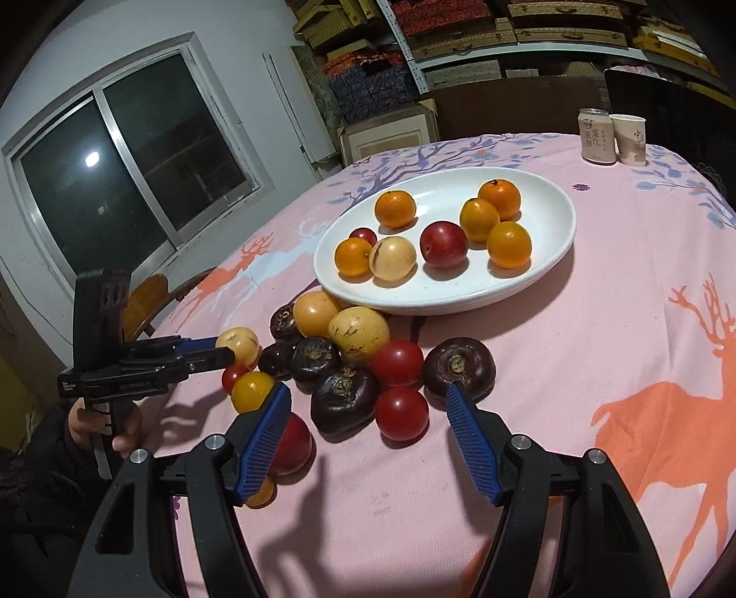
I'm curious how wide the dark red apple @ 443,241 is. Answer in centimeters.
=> 3.9 centimeters
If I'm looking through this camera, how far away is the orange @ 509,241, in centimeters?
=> 18.3 centimeters
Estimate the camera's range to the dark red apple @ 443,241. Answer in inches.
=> 8.1 inches
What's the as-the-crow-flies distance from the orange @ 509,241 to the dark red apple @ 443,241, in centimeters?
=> 5.1 centimeters
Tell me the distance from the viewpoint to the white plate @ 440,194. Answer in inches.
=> 13.1 inches
